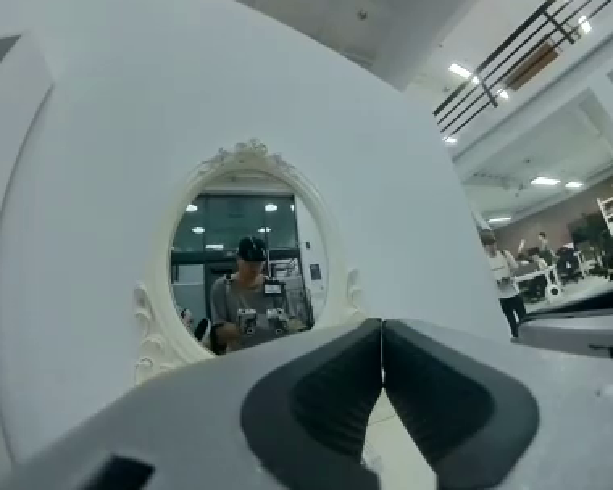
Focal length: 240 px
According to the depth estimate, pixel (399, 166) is 98.5 cm from the camera.
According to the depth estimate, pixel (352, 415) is 9.2 cm from the camera.
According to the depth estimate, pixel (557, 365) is 4.7 cm from the camera.
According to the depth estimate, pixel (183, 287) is 68.8 cm from the camera.
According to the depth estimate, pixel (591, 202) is 296.0 cm from the camera.
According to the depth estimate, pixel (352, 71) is 108.9 cm from the camera.
